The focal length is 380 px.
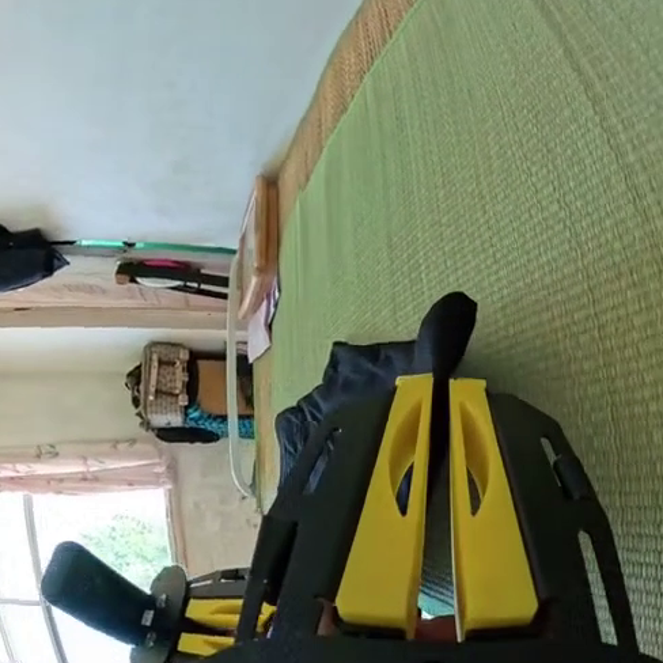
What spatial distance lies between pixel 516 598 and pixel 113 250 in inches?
65.96

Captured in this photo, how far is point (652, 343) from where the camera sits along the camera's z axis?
0.141 metres

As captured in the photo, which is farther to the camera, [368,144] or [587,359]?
[368,144]

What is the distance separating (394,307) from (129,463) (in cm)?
291.7

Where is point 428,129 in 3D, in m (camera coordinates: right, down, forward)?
(0.091, -0.219, 0.375)

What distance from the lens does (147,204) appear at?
3.996 feet

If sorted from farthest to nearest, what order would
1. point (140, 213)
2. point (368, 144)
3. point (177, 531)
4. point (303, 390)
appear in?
point (177, 531) > point (140, 213) > point (303, 390) > point (368, 144)

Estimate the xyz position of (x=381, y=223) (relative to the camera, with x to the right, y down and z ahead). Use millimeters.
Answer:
(56, -133, 461)

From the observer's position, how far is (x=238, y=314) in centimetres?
124.9

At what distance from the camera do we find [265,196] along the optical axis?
3.606 ft

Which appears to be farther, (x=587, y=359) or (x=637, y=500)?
(x=587, y=359)

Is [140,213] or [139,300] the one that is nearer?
[140,213]

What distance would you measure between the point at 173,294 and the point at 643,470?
6.733ft

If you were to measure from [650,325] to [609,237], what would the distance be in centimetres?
5.8

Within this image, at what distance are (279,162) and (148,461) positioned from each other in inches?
97.10

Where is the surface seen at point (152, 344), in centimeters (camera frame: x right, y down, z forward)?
(-114.8, 4.9, 237.0)

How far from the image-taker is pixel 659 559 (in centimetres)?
11.4

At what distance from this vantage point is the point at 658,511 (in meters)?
0.122

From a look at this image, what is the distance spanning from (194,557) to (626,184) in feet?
11.054

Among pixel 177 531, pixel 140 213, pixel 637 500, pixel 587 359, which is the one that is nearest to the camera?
pixel 637 500

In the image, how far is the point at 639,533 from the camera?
129 millimetres

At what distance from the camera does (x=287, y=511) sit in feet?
0.250

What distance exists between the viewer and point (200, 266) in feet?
5.075
